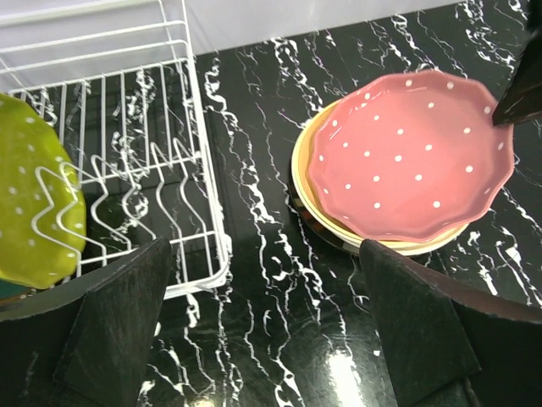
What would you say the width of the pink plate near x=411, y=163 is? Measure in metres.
Looks like 0.181 meters.
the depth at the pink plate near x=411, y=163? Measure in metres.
Estimated at 0.343 meters.
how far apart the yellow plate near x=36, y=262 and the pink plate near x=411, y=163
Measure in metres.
Roughly 0.391 meters in a straight line.
